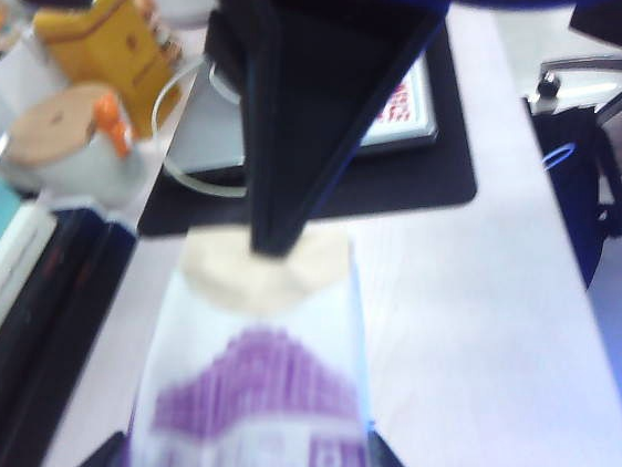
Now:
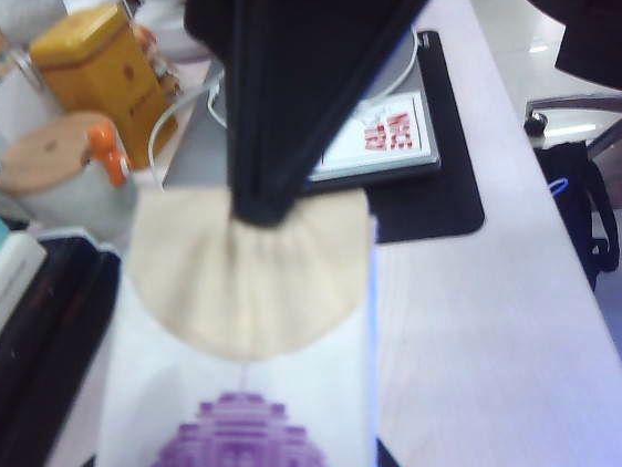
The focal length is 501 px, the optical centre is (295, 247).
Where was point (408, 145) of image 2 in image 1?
[406, 117]
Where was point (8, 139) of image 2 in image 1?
[15, 112]
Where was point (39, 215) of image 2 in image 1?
[48, 183]
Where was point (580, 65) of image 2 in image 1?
[597, 28]
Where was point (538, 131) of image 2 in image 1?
[550, 93]
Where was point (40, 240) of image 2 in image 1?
[50, 211]
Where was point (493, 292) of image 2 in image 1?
[479, 262]
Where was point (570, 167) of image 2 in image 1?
[579, 132]
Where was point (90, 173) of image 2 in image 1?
[95, 144]
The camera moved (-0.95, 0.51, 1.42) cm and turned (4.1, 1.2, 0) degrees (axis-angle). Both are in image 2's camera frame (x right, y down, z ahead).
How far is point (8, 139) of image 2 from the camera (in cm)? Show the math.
In image 1: (15, 112)
Lens distortion: small
With the camera's turn undone = (15, 112) rotated by (-4.1, -1.2, 0) degrees = (6, 148)
Shift in y = 148 - 139 = 9 px, too small to triangulate
Depth ≈ 43.3 cm
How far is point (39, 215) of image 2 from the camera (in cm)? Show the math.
In image 1: (48, 183)
Lens distortion: small
With the camera's turn undone = (48, 183) rotated by (-4.1, -1.2, 0) degrees = (36, 219)
Shift in y = 219 - 215 = 4 px, too small to triangulate
Depth ≈ 39.8 cm
